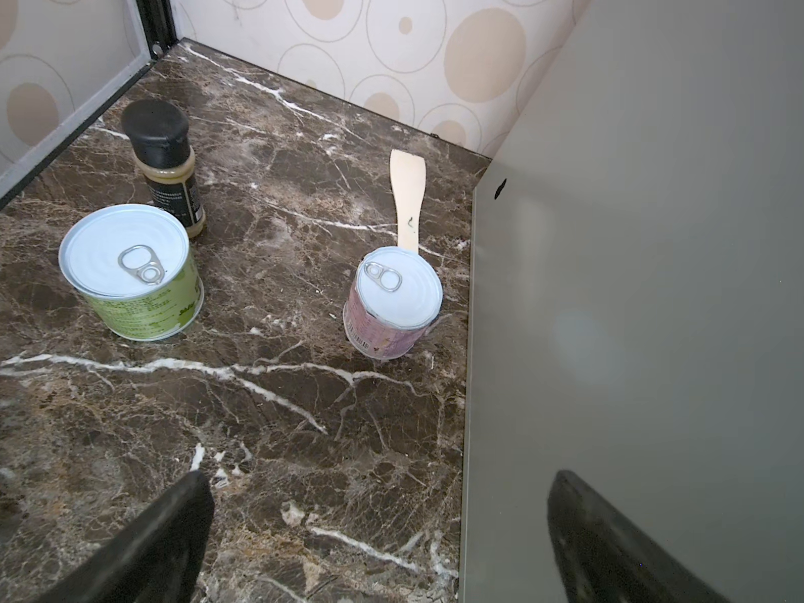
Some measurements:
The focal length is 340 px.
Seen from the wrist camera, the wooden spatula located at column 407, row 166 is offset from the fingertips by 4.5 cm right.
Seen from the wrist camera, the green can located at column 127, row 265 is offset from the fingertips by 16.6 cm left.
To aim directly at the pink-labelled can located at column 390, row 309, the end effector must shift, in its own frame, down.
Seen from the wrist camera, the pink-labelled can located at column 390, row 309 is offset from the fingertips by 1.3 cm right.
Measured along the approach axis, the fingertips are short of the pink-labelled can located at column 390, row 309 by 17.6 cm.
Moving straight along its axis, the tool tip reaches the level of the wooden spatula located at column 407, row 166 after 41.6 cm.
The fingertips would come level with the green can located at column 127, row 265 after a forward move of 15.5 cm.
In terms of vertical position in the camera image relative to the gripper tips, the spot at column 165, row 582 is further down.
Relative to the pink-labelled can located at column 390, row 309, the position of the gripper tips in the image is lower.
